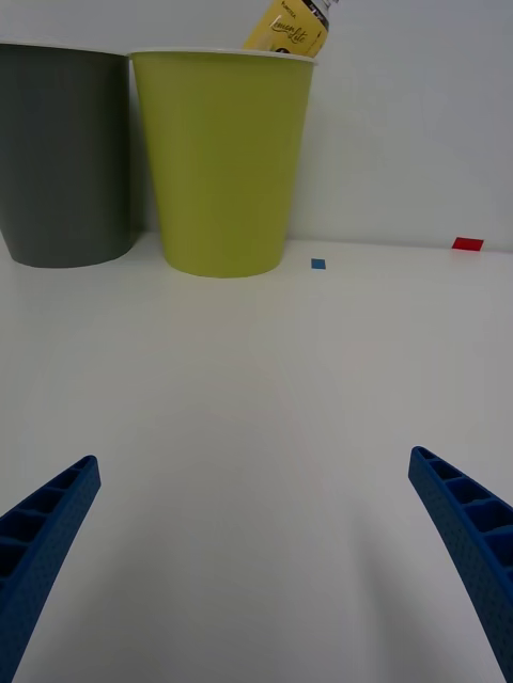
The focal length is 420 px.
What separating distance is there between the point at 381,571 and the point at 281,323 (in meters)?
0.252

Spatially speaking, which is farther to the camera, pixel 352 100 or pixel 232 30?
pixel 352 100

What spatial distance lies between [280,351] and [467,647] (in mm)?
241

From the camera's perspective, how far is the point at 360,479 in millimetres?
252

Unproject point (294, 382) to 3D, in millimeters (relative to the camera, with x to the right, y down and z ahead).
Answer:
(31, 32, 334)

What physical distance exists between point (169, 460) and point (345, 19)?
21.89 inches

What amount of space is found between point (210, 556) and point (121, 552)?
0.145 feet

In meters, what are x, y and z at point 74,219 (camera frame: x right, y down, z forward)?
(-0.213, -0.146, 0.492)

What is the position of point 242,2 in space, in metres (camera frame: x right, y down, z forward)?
(-0.016, -0.413, 0.503)

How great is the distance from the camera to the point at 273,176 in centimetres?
46.1

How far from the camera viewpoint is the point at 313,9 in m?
0.391

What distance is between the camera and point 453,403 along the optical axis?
319 mm

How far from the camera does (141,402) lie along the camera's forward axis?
0.998 ft

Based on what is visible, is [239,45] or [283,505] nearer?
[283,505]

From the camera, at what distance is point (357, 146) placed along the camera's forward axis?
585 millimetres

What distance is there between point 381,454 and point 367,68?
504mm

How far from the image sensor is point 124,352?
0.360m

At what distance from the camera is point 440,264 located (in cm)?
59.0

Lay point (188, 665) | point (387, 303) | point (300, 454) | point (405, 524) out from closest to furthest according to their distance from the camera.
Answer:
point (188, 665), point (405, 524), point (300, 454), point (387, 303)

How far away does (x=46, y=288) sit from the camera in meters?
0.465

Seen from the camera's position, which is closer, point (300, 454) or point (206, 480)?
point (206, 480)

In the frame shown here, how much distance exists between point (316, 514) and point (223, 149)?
357mm

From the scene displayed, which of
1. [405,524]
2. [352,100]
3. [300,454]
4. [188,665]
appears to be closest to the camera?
[188,665]
